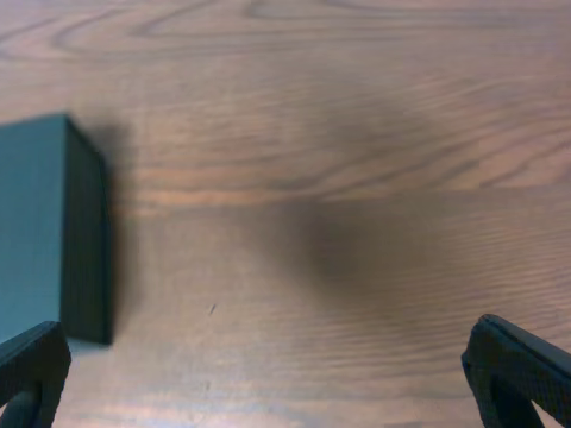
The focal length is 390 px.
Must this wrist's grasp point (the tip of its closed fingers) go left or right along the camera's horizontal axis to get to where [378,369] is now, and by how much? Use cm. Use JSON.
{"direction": "right", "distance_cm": 8.0}

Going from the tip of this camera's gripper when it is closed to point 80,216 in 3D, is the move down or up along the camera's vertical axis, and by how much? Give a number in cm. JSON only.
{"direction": "up", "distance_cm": 3.2}

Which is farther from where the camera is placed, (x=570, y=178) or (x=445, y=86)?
(x=445, y=86)

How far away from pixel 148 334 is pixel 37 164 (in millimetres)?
160

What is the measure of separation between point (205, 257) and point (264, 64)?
226 millimetres

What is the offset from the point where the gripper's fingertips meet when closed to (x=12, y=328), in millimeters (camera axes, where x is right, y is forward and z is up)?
(-162, 132, -38)

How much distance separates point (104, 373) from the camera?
296 millimetres

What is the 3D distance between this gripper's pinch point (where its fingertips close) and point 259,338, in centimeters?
22.4

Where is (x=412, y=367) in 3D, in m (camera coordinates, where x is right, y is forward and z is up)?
(0.095, 0.301, -0.116)

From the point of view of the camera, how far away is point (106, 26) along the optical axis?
0.45 metres

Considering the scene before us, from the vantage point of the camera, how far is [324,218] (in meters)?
0.35

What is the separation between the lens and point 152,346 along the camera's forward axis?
0.30 m

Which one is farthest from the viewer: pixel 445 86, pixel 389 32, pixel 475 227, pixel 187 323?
pixel 389 32

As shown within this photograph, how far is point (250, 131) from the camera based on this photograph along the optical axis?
0.39 meters

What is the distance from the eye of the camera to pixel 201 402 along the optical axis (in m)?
0.29

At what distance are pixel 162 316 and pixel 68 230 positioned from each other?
0.346ft

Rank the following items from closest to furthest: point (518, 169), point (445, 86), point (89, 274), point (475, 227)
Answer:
point (89, 274) < point (475, 227) < point (518, 169) < point (445, 86)

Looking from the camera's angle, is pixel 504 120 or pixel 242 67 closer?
pixel 504 120

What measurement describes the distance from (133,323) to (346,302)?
0.18 metres

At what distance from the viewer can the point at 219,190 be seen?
362mm

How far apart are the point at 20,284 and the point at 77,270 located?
0.122 ft

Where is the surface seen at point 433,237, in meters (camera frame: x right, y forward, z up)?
(0.125, 0.344, -0.020)

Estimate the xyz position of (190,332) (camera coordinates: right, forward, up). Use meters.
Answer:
(-0.078, 0.310, -0.097)

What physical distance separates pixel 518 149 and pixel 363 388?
262 millimetres

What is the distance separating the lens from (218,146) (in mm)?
382

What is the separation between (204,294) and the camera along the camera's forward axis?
0.32 m

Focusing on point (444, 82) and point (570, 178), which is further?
point (444, 82)
